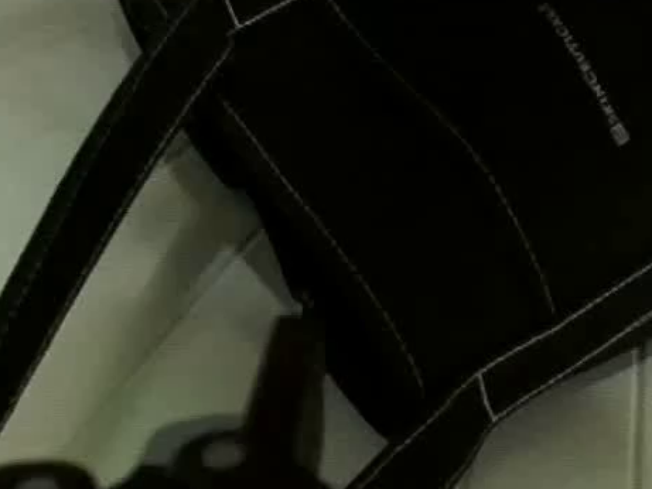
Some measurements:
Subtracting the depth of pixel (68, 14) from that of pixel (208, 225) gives -27 cm.
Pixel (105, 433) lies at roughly 47 cm from the camera.
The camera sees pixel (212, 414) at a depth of 50 cm.
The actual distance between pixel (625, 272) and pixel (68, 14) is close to 60 cm.
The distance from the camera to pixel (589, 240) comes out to 51 cm.
